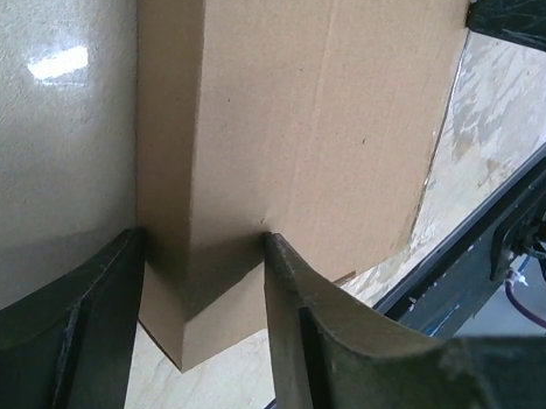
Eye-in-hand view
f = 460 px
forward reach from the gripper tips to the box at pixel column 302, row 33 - 28 mm.
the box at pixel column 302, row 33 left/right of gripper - Right.
